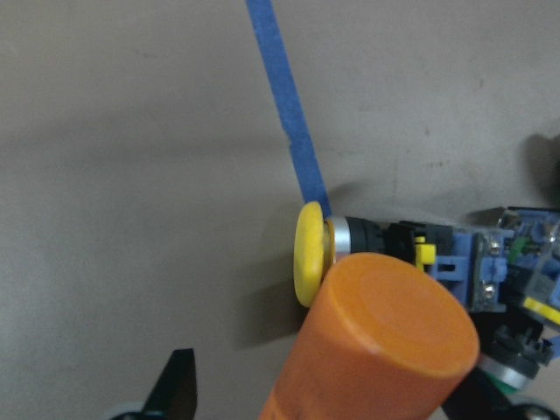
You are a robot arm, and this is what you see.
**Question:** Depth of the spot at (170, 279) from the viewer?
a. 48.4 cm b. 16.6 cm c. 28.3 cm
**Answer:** b. 16.6 cm

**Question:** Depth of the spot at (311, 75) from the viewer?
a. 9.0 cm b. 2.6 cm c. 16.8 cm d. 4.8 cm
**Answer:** c. 16.8 cm

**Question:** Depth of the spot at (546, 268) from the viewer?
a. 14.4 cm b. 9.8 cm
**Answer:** a. 14.4 cm

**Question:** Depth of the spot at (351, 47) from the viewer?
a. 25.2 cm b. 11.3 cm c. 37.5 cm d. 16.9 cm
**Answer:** d. 16.9 cm

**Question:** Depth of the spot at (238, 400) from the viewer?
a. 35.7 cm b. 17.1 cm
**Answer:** b. 17.1 cm

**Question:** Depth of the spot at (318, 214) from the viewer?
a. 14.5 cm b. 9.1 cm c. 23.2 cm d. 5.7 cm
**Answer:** a. 14.5 cm

